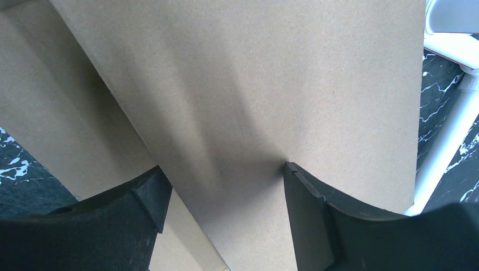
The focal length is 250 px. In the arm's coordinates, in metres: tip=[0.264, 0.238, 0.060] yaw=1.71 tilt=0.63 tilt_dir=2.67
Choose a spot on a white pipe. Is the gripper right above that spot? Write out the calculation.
White pipe: at (463, 116)
Where the gripper would land: (227, 166)
Offset right in the picture ~ 0.310 m
Offset up in the picture ~ -0.008 m (measured parallel to the ground, though from here the point appears above the landing spot)
Picture right, in the arm's axes = (cos(yaw), sin(yaw)) = (cos(1.71), sin(1.71)) = (-0.139, 0.990)
Picture up, in the arm's axes = (-sin(yaw), cos(yaw)) = (-0.990, -0.139)
Move = offset right * picture right + offset up * picture up = 0.310 * (-0.139, 0.990) + (-0.008) * (-0.990, -0.139) = (-0.035, 0.308) m
New position = tip + move = (0.264, 0.238) + (-0.035, 0.308) = (0.229, 0.546) m
Distance to move = sqrt((-0.035)**2 + 0.308**2) = 0.310 m
Lined up (within 0.02 m)? 0.310 >= 0.02, so no
